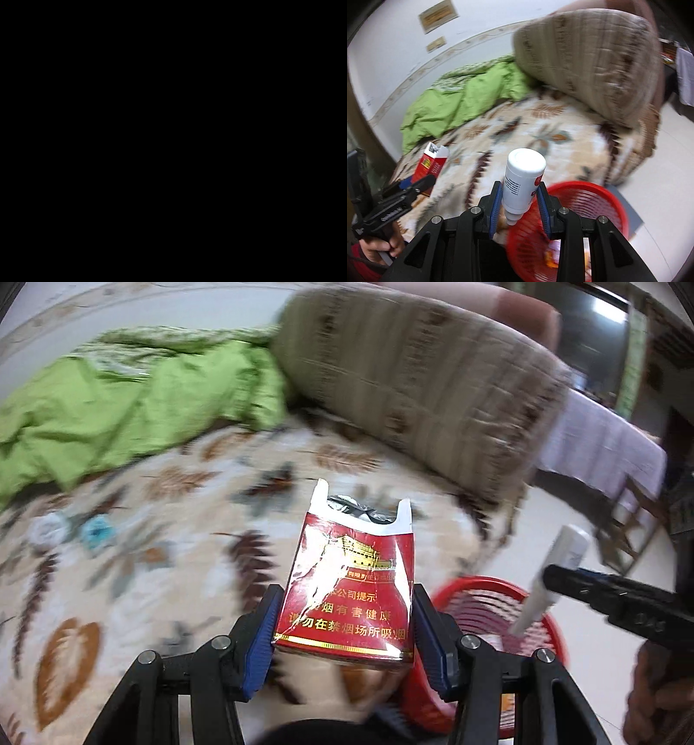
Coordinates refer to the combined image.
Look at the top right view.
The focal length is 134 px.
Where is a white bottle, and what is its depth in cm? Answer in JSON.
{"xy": [521, 182], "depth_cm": 10.1}
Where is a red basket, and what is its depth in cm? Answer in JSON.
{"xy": [596, 191], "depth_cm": 20.8}
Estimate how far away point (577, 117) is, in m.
0.402
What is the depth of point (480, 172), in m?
0.363
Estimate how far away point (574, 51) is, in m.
0.294
